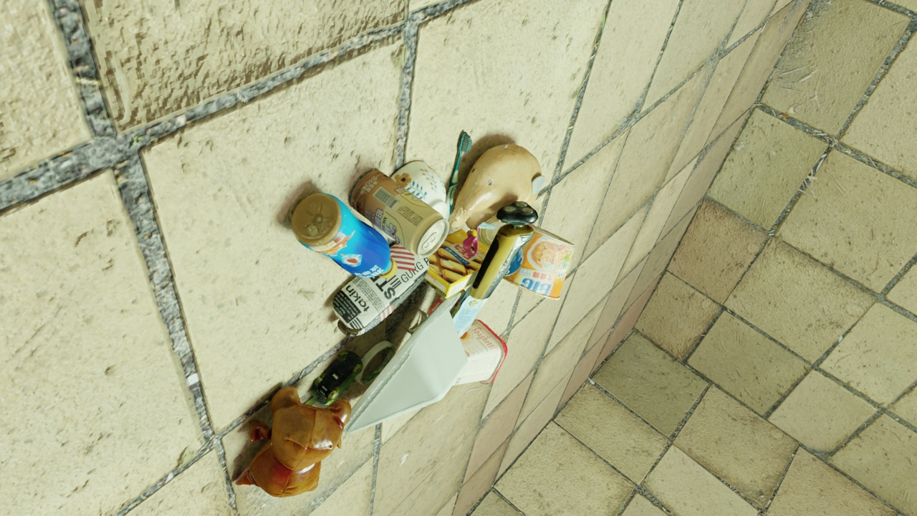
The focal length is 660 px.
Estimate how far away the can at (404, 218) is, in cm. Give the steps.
Edge pixels: (355, 182), (442, 242)
Actual size: about 12.7 cm
Size in the image = sqrt((442 - 355)^2 + (242 - 182)^2) = 106 px
Distance = focal length * actual size / size in the image = 660 * 12.7 / 106 = 79.1 cm
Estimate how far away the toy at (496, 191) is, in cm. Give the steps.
Edge pixels: (448, 218), (544, 178)
Actual size: about 15.9 cm
Size in the image = sqrt((544 - 448)^2 + (218 - 178)^2) = 104 px
Distance = focal length * actual size / size in the image = 660 * 15.9 / 104 = 100.9 cm
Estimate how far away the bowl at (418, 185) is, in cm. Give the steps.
Edge pixels: (395, 170), (450, 213)
Actual size: about 9.3 cm
Size in the image = sqrt((450 - 395)^2 + (213 - 170)^2) = 70 px
Distance = focal length * actual size / size in the image = 660 * 9.3 / 70 = 87.7 cm
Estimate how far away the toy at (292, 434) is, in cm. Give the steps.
Edge pixels: (295, 387), (263, 490)
Actual size: about 15.8 cm
Size in the image = sqrt((295 - 263)^2 + (490 - 387)^2) = 108 px
Distance = focal length * actual size / size in the image = 660 * 15.8 / 108 = 96.6 cm
